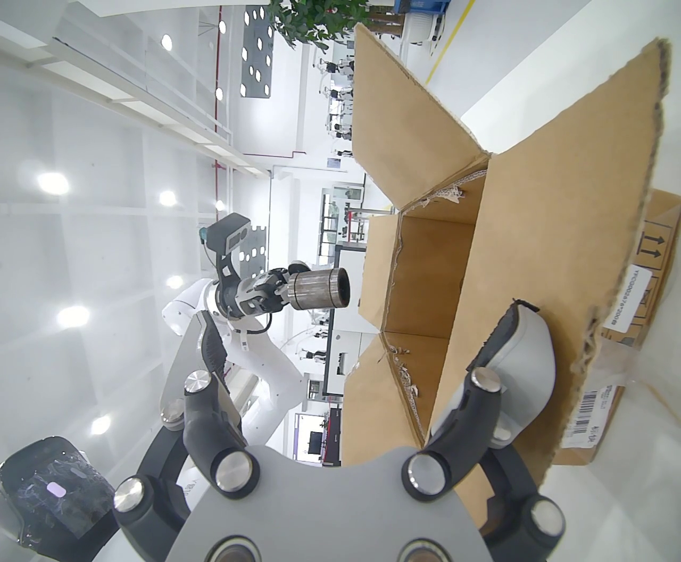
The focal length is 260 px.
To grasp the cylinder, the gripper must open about 5 centimetres.
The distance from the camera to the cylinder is 34 centimetres.
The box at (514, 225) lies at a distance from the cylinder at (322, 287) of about 24 centimetres.
